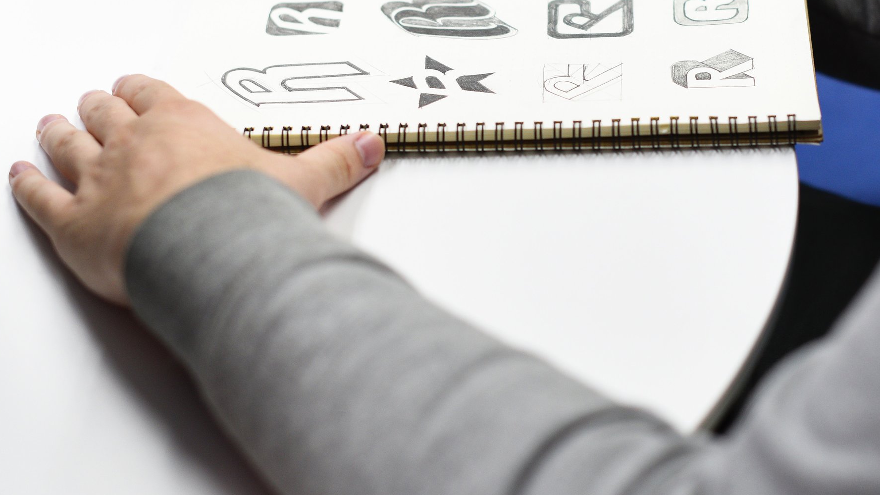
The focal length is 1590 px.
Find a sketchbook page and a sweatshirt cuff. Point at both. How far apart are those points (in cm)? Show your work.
Sketchbook page: at (504, 25), depth ≈ 74.5 cm
Sweatshirt cuff: at (216, 253), depth ≈ 59.4 cm
Difference across the image ≈ 13.5 cm
Depth difference = 74.5 − 59.4 = 15.1 cm
Distance = √(difference across the image² + depth difference²) = √(13.5² + 15.1²) = 20.3 cm
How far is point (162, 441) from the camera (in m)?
0.60
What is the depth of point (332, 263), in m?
0.58
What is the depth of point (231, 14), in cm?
76.2
